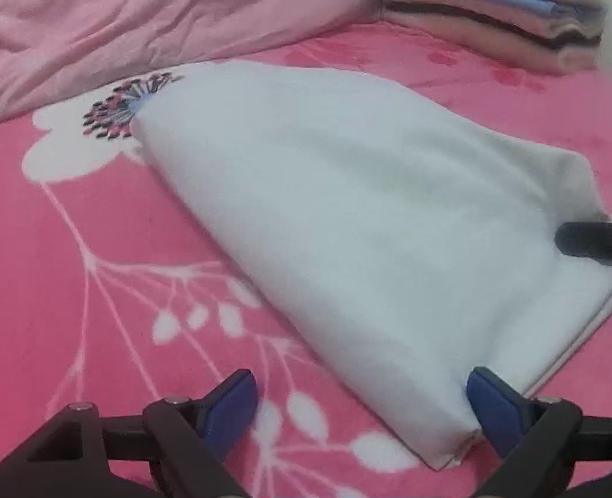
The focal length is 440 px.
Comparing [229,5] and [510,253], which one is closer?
[510,253]

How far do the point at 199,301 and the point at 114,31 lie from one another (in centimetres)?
36.5

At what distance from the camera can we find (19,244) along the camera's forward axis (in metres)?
0.232

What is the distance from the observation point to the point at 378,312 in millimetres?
162

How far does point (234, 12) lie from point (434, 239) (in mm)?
412

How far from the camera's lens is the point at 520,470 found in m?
0.065

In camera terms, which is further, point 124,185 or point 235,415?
point 124,185

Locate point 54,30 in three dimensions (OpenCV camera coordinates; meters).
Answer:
(-0.298, -0.254, 0.406)

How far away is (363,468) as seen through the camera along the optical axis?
13.6 cm

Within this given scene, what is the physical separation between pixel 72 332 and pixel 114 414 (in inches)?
2.06

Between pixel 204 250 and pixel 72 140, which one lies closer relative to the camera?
pixel 204 250

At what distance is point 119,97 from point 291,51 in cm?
20.1

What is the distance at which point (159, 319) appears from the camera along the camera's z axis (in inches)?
7.33

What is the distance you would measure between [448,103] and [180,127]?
238 mm

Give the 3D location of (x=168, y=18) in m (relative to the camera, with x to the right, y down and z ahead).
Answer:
(-0.158, -0.254, 0.426)

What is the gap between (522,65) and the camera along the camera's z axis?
0.484 metres

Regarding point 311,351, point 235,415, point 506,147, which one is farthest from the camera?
point 506,147

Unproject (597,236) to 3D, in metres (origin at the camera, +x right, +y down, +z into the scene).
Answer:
(0.149, -0.009, 0.193)

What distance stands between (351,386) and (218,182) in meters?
0.120

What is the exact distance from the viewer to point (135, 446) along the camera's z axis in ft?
0.302

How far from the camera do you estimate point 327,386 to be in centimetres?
16.1

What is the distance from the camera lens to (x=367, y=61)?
0.451 m

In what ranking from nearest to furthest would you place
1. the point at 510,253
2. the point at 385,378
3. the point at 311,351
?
the point at 385,378
the point at 311,351
the point at 510,253
